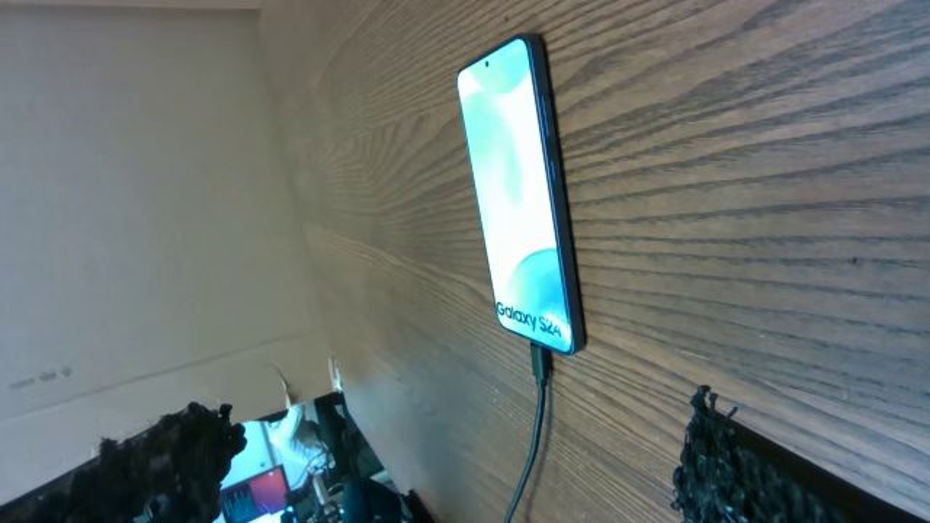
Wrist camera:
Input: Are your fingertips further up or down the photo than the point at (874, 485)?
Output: Up.
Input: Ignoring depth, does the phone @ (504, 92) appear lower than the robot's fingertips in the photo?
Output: No.
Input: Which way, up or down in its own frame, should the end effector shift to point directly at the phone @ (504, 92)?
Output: Up.
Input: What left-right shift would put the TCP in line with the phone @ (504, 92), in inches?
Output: 0.8 inches to the right.
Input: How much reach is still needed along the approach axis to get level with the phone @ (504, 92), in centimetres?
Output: 17.6 centimetres.
